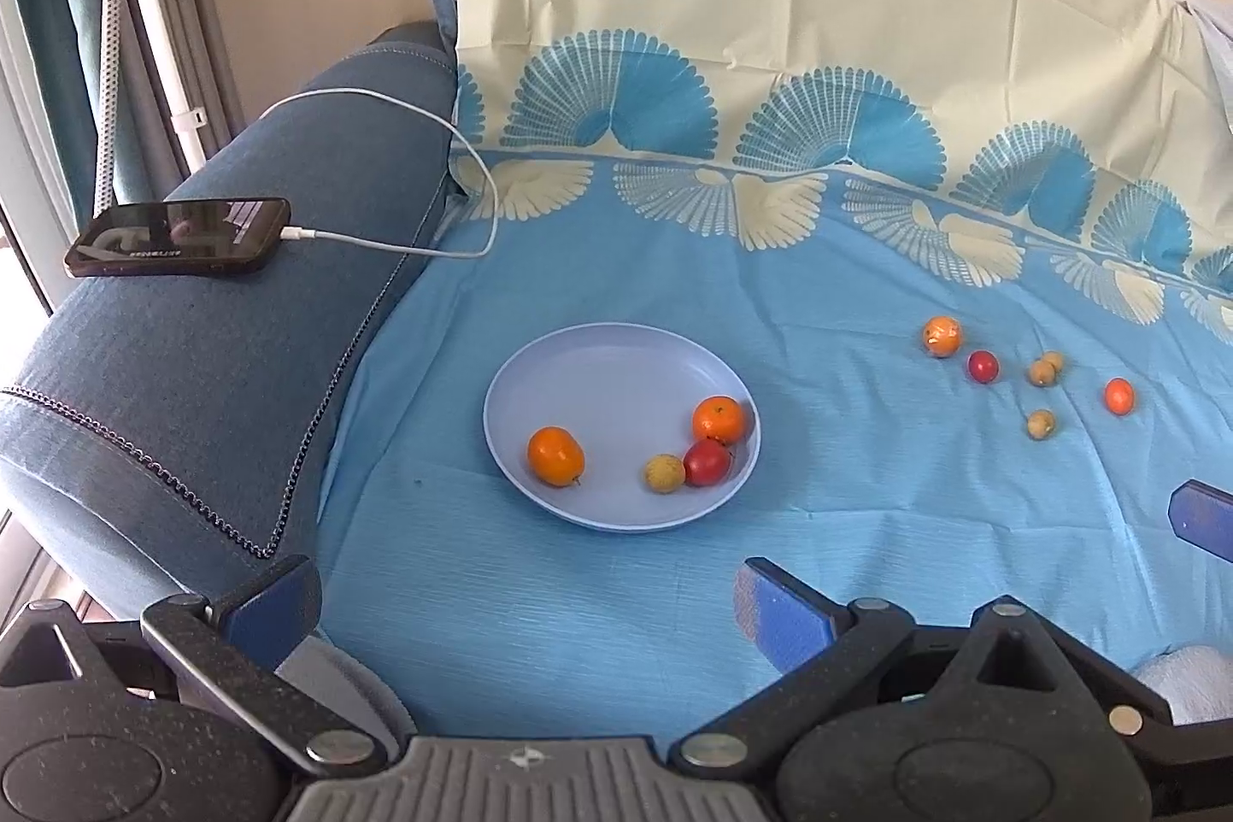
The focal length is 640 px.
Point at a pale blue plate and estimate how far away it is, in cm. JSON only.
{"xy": [623, 387], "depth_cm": 48.9}
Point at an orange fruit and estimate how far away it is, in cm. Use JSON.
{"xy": [556, 460], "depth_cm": 41.7}
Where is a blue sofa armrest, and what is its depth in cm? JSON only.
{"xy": [157, 441], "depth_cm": 29.1}
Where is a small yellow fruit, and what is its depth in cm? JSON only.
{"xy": [666, 472], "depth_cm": 41.4}
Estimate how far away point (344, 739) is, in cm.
6.1
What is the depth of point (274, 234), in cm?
37.4
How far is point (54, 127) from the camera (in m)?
0.689
